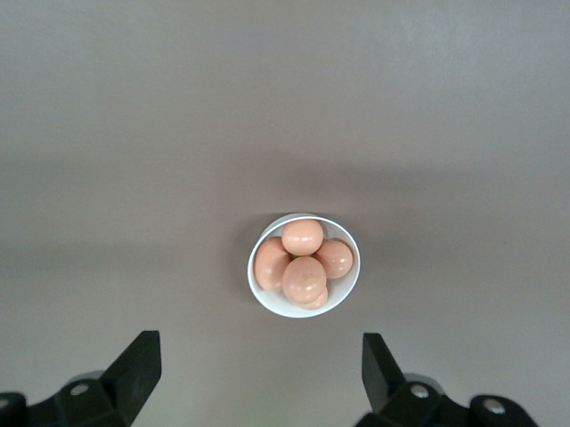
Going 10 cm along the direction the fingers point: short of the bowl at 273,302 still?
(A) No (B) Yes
B
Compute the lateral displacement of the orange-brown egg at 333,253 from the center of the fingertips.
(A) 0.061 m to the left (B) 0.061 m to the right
B
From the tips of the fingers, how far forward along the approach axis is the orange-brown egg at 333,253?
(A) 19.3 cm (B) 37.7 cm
A
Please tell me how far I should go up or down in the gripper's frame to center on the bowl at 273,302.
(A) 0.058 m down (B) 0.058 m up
A
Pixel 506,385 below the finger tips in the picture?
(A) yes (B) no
A
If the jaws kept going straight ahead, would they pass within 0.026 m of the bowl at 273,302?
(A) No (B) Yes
A
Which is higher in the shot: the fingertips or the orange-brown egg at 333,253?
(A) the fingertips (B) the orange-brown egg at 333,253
B
